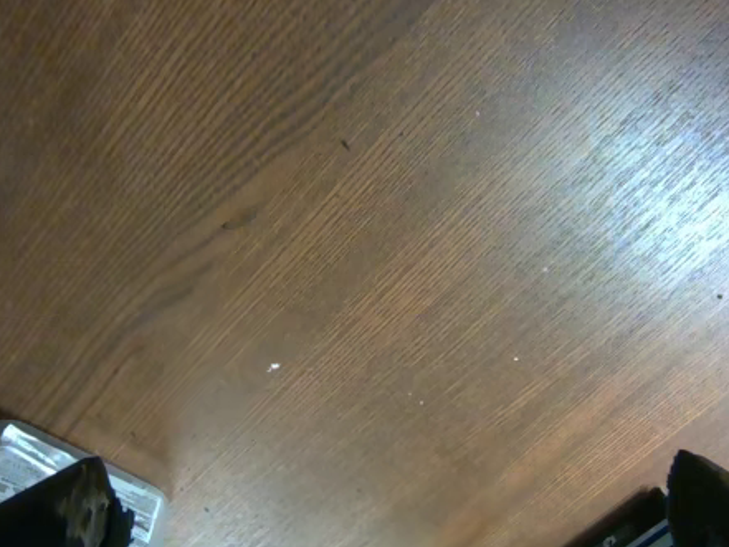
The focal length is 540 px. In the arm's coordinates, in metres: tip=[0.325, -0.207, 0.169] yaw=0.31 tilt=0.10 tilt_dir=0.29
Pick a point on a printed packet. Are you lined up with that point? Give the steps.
Printed packet: pixel (4, 478)
Spot straight below the gripper: (335, 209)
Offset right in the picture: about -0.165 m
Offset up in the picture: about -0.117 m
Picture right, in the arm's axes = (cos(yaw), sin(yaw)) = (cos(0.31), sin(0.31)) = (0.952, 0.305)
Picture up, in the arm's axes = (-sin(yaw), cos(yaw)) = (-0.305, 0.952)
Move = offset right * picture right + offset up * picture up = -0.165 * (0.952, 0.305) + (-0.117) * (-0.305, 0.952) = (-0.121, -0.162) m
Target = tip + move = (0.325, -0.207) + (-0.121, -0.162) = (0.204, -0.369) m
Distance to move = sqrt((-0.121)^2 + (-0.162)^2) = 0.202 m
Lined up (within 0.02 m)? 0.202 >= 0.02, so no
